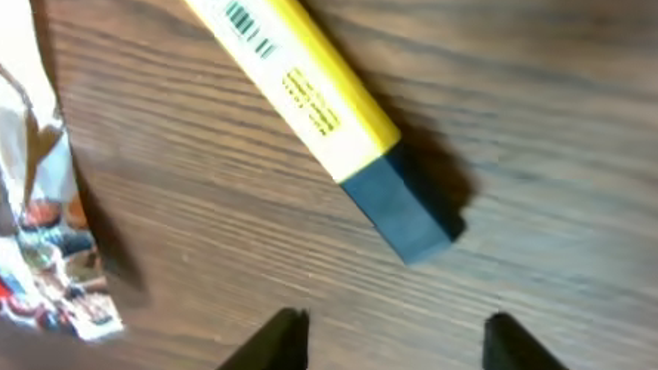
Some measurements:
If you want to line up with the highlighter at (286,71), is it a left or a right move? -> left
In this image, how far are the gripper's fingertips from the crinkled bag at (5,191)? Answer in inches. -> 7.3 in
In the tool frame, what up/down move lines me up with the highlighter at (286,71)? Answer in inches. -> 1.5 in up
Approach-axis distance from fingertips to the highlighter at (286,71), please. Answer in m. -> 0.058 m
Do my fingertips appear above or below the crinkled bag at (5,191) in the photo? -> below
